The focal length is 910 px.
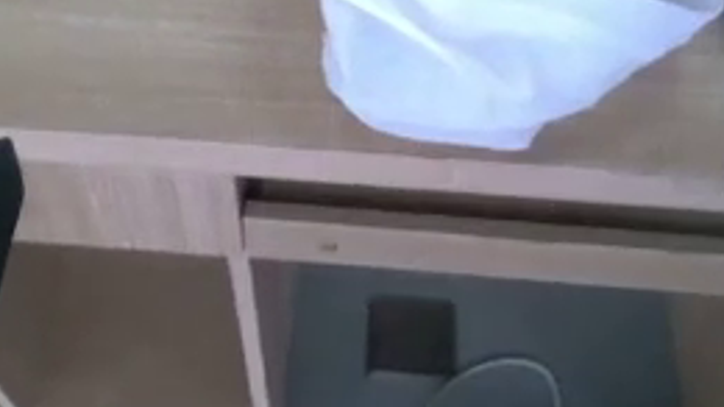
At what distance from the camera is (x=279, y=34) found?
0.534 m

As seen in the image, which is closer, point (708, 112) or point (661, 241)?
point (708, 112)

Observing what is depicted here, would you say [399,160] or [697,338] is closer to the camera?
[399,160]

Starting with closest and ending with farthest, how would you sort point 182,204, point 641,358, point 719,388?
point 182,204, point 719,388, point 641,358

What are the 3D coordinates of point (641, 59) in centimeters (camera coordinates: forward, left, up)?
(47.8, -13.8, 7.1)

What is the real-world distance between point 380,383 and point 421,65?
2.559 feet

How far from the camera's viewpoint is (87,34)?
1.722 feet

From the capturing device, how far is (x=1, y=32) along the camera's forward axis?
52.2 cm

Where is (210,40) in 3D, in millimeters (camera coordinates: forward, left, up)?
(528, 89, 93)

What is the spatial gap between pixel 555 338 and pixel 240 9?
79.9 cm

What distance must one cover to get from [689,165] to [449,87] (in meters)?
0.145

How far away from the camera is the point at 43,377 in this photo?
1.014 m

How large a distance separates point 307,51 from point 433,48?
0.353ft

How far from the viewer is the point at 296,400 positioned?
1.149 m

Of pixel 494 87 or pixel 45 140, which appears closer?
pixel 494 87

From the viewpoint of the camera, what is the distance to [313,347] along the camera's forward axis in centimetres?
118.9

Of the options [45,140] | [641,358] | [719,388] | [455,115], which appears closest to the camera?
[455,115]

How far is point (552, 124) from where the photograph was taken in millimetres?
509

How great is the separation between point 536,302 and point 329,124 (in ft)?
2.650

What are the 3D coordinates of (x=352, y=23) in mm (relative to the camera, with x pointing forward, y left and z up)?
(443, 7, 85)

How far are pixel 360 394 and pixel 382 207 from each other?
2.000 ft

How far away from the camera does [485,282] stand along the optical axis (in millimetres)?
1257

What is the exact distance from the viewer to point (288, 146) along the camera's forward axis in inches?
19.26
